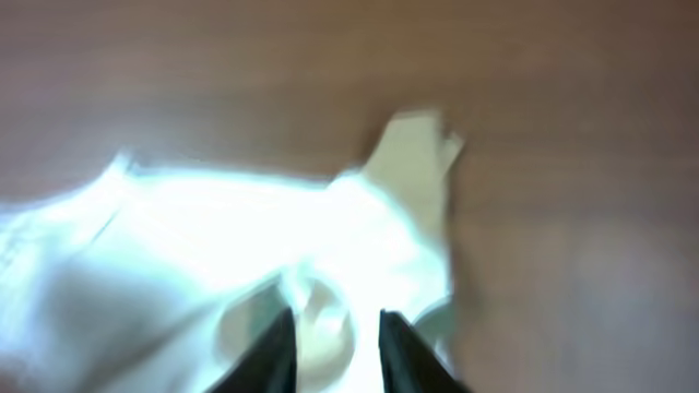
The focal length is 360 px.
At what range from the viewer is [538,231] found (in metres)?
0.224

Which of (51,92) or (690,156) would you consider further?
(51,92)

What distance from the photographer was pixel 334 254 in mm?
240

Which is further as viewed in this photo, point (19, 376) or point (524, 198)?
point (19, 376)

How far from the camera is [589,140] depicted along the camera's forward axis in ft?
0.744

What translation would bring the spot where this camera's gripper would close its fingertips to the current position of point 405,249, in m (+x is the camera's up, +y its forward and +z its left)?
(-0.001, 0.139, -0.040)

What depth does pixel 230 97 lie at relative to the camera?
0.267 metres

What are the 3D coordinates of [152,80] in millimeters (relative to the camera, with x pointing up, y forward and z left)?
(91, 278, 153)

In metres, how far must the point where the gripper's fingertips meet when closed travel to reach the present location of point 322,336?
0.152

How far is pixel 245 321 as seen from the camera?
243 millimetres

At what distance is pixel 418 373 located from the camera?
0.060 meters

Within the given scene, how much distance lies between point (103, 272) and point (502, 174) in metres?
0.295

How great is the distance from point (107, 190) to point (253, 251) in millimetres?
129

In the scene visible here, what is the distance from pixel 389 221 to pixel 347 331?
78mm

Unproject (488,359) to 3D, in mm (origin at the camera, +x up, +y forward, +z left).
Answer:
(-102, 219, -89)

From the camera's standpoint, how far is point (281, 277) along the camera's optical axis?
24.4cm

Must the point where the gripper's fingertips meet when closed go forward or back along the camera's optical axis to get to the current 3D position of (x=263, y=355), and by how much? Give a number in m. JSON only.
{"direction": "back", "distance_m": 0.028}

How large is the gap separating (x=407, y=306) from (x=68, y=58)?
13.23 inches

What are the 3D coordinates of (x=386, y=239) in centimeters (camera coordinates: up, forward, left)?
(-2.9, 23.7, -2.7)

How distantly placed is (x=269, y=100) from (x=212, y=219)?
9.7 cm

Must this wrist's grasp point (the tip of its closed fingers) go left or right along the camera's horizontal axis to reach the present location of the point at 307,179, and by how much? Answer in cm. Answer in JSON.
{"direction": "left", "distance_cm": 2.7}

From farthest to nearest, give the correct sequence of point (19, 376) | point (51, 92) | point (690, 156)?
point (51, 92) > point (19, 376) > point (690, 156)

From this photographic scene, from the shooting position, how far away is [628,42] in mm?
231

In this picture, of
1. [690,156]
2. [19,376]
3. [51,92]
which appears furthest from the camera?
[51,92]

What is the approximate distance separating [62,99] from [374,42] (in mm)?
257

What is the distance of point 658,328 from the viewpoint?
0.682 feet
